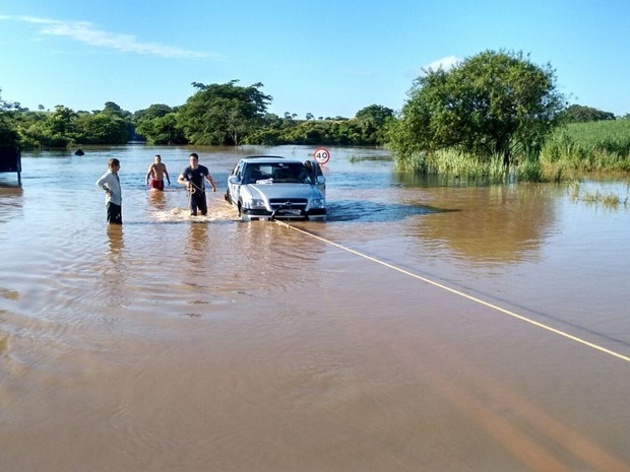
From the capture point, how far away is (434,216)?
15039mm

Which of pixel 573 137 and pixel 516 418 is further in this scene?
pixel 573 137

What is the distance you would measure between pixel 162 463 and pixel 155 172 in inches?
713

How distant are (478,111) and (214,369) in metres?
26.9

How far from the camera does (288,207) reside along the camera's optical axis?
42.0 feet

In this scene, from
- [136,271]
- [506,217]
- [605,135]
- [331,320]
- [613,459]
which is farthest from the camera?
[605,135]

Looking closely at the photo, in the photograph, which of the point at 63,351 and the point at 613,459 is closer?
the point at 613,459

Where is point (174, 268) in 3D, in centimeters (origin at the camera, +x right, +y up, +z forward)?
(-199, -46, 847)

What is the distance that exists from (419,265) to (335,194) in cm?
1262

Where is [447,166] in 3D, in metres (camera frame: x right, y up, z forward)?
(6.62, 3.45, 29.91)

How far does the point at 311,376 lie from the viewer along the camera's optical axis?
464 cm

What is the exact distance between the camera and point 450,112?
29016mm

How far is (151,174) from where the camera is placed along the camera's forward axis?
21109 millimetres

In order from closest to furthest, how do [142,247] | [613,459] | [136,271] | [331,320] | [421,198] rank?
1. [613,459]
2. [331,320]
3. [136,271]
4. [142,247]
5. [421,198]

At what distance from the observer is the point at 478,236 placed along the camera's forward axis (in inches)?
464

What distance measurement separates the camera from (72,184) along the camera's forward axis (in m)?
23.5

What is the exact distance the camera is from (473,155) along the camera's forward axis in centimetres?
2967

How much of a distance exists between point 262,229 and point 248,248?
1.94m

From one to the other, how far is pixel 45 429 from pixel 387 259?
250 inches

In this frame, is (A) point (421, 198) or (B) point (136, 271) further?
(A) point (421, 198)

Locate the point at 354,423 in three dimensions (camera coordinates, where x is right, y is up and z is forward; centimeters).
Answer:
(25, -121, 385)

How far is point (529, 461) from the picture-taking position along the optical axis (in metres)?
3.42

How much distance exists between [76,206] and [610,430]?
15012mm
